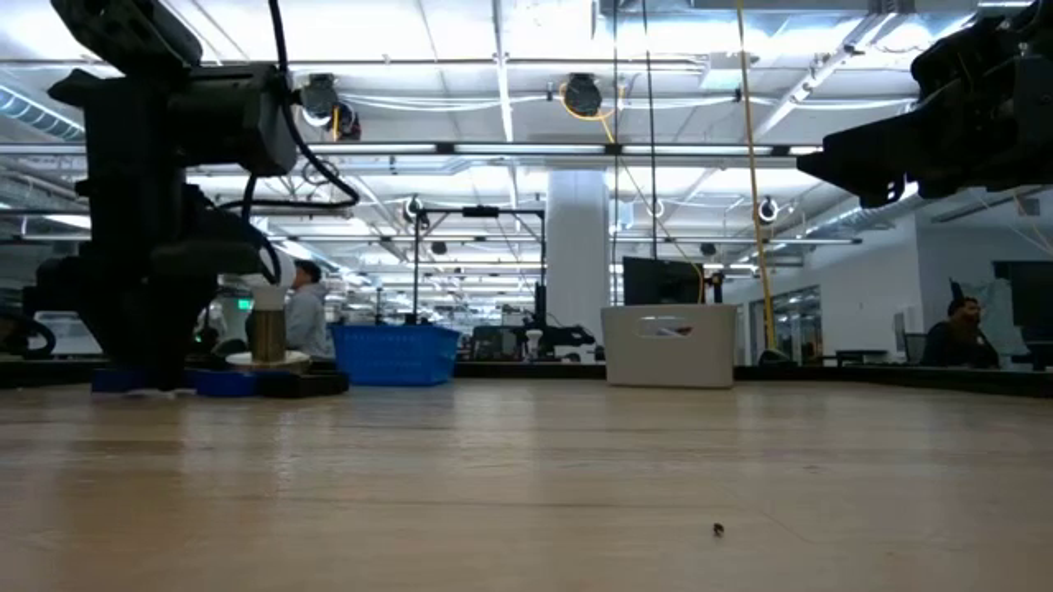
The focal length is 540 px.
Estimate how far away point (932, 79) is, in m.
0.407
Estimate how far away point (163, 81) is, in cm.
39.7
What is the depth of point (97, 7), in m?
0.349
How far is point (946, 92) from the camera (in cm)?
34.8
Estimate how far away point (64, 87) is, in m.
0.363
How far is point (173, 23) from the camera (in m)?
0.380
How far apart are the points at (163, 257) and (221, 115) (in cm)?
10.2
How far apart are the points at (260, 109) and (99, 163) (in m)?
0.112
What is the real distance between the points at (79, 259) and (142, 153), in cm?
10.4
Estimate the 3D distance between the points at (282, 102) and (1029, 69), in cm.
47.0
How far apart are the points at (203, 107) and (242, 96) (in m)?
0.027
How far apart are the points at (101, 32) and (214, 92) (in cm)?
8.0
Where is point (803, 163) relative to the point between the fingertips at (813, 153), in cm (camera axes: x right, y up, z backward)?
0.4, -0.2, -2.2
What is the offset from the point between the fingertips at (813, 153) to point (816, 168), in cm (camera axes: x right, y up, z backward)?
1.4, -0.6, -2.1
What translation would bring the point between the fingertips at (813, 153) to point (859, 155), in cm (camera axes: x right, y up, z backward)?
1.4, -1.0, 3.3
